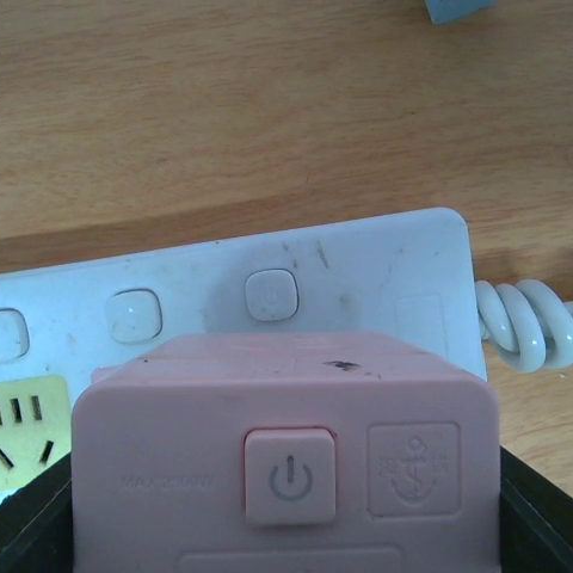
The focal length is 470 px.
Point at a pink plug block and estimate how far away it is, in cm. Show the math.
Pixel: (339, 453)
Endpoints: (73, 452), (499, 452)
Size in the image = 499 - 73 = 426 px
Real size ≈ 6.3 cm
Depth = focal length · real size / size in the image = 470 · 6.3 / 426 = 7.0 cm
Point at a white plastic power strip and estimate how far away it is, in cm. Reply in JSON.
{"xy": [392, 273], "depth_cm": 13.8}
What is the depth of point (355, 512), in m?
0.067
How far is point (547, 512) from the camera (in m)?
0.064
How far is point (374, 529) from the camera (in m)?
0.067
